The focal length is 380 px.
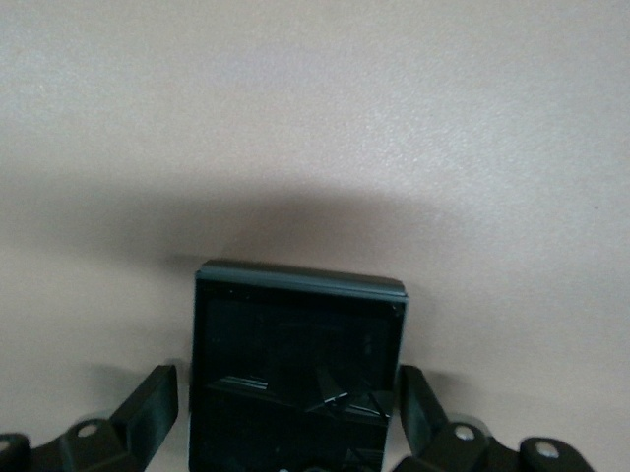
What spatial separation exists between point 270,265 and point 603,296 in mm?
122

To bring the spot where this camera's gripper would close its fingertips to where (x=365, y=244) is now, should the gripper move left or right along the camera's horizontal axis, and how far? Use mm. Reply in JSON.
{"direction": "right", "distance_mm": 28}

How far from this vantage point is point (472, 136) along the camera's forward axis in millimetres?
132

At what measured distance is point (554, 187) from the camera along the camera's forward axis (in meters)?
0.133

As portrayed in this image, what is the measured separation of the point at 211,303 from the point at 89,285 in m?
0.057

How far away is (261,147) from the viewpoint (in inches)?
5.40

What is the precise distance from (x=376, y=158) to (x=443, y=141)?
2.4 cm

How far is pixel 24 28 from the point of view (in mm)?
137

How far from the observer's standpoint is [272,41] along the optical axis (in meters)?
0.132

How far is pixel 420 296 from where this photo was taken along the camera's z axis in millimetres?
140

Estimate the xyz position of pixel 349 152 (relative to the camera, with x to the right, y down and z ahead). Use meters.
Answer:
(0.012, -0.030, 0.135)

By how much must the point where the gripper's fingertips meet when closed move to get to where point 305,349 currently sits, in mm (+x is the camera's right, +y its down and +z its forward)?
(7, -22, -35)

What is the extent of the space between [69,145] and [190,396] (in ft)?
0.340

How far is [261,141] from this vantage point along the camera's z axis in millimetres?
137

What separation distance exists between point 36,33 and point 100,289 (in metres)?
0.097

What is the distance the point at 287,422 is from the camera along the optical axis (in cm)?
13.2

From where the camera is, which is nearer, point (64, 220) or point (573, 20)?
point (573, 20)

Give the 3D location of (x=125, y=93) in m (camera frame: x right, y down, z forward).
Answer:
(-0.070, -0.053, 0.138)

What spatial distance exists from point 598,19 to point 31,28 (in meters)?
0.196

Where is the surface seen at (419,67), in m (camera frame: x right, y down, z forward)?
(0.035, -0.059, 0.130)

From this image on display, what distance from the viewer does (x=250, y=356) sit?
0.131 metres

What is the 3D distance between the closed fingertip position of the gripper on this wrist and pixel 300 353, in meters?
0.041
